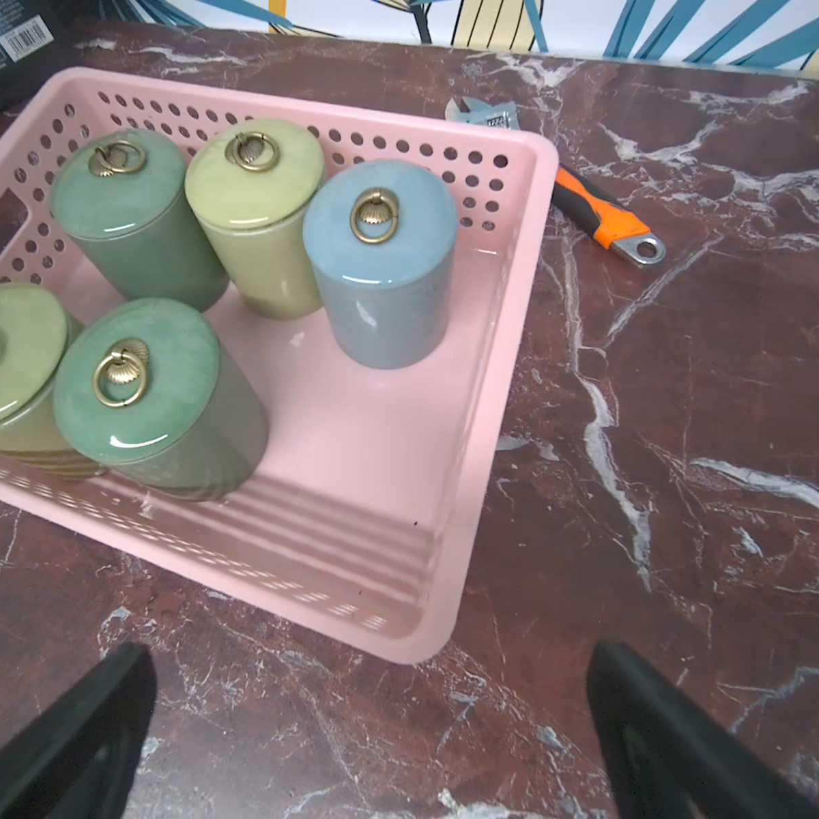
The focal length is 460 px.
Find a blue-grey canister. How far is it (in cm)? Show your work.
Location: (381, 214)
Edge pixels: (312, 264), (451, 264)
Apparent span = 451 - 312 = 139 px
Physical span ≈ 6.9 cm
Distance from the camera = focal length · physical span / apparent span = 460 · 6.9 / 139 = 22.8 cm
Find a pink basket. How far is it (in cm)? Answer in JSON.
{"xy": [340, 538], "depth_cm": 26.1}
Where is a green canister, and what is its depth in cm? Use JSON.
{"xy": [154, 399], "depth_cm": 20.2}
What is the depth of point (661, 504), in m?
0.254
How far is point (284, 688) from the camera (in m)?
0.237
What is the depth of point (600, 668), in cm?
9.1
